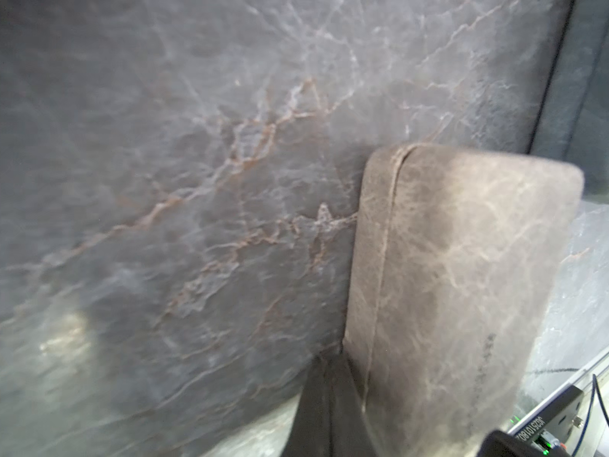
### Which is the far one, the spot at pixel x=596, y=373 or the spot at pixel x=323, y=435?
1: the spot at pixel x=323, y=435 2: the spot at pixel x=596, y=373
2

